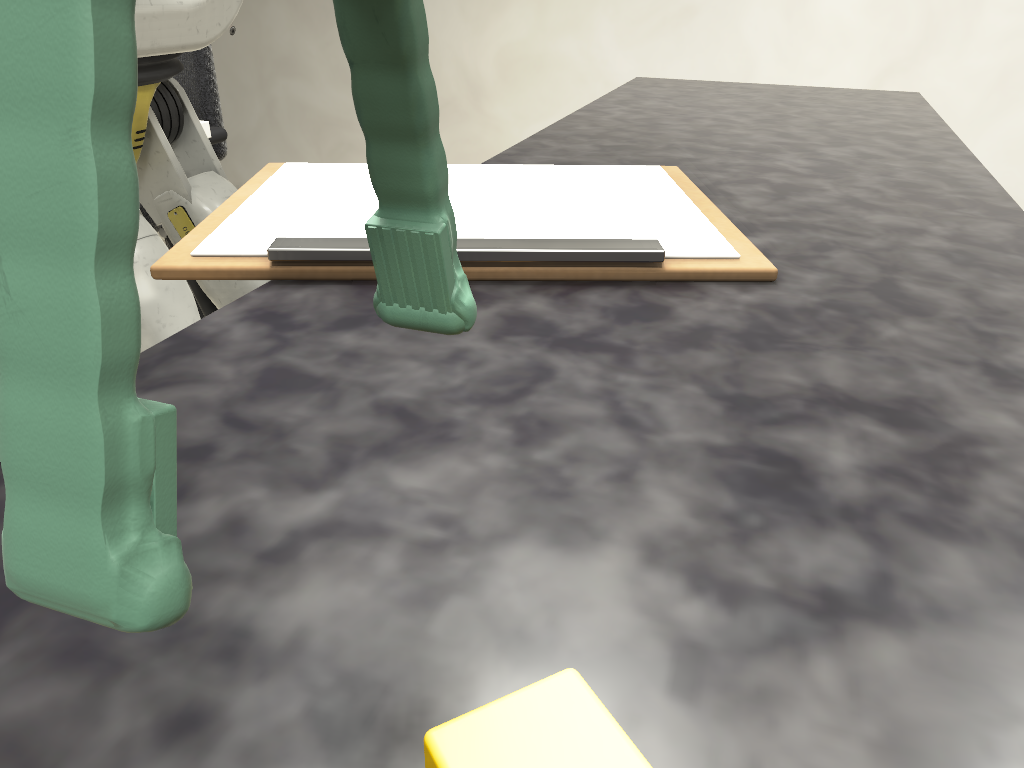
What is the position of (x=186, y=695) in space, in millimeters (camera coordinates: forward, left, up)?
(253, 107, -102)

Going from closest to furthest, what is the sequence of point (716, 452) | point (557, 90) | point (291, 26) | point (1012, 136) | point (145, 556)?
point (145, 556), point (716, 452), point (1012, 136), point (557, 90), point (291, 26)

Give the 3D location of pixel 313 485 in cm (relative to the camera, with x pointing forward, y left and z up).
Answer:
(35.7, 9.2, -4.7)

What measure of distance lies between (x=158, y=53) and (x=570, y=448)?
834 millimetres

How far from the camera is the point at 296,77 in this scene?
3875 mm

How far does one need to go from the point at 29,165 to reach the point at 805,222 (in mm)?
739

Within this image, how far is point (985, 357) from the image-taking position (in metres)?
0.488

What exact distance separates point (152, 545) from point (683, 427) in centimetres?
31.4

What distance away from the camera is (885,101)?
149.2 centimetres

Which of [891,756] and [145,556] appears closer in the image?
[145,556]

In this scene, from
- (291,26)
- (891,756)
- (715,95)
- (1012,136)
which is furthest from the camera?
(291,26)

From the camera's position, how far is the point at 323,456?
378 millimetres

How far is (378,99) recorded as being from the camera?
0.210 m

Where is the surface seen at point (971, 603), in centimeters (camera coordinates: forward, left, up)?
(29.5, -17.6, -8.4)

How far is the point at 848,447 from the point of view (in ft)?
1.287

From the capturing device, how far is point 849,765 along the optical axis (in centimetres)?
23.4

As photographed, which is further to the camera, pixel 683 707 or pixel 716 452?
pixel 716 452

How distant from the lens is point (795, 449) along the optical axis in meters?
0.390

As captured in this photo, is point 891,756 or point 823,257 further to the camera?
point 823,257

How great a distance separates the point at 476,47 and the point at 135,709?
365.3 cm

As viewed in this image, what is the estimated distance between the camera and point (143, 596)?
130 mm

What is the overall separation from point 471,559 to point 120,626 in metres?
0.192
